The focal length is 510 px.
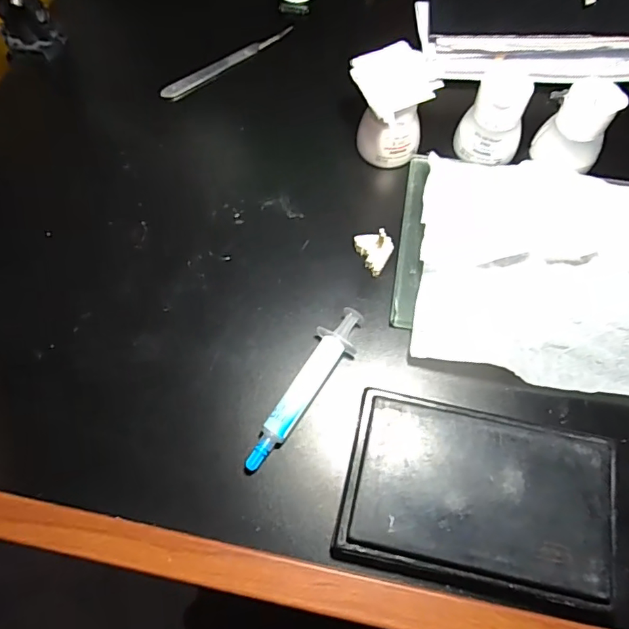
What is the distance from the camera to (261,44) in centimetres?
47.4

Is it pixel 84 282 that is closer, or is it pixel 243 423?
pixel 243 423

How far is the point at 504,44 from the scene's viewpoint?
423 millimetres

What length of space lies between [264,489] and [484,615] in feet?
0.468

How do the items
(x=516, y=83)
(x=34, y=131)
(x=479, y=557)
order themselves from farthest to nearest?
1. (x=34, y=131)
2. (x=516, y=83)
3. (x=479, y=557)

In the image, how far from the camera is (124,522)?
30.5 centimetres

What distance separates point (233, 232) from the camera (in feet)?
1.278

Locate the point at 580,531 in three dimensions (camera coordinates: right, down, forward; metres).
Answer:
(0.149, 0.121, 0.276)

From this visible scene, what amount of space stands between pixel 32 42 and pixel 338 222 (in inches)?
13.09

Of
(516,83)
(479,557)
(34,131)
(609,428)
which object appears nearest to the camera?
(479,557)

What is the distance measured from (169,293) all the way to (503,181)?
260 millimetres

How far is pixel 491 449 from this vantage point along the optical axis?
0.295 metres

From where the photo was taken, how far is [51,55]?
18.72 inches

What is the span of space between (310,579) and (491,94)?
1.132 ft

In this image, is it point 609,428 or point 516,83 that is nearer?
point 609,428

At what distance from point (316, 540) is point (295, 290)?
0.552ft

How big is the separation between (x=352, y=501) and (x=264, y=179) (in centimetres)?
25.7

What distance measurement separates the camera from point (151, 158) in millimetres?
421

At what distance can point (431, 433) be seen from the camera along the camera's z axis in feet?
0.987

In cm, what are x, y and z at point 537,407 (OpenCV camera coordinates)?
(14.7, 6.2, 32.8)

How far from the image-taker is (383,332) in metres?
0.352

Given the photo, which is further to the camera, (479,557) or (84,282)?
(84,282)

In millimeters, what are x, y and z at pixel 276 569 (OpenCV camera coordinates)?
(-22, 146, 287)
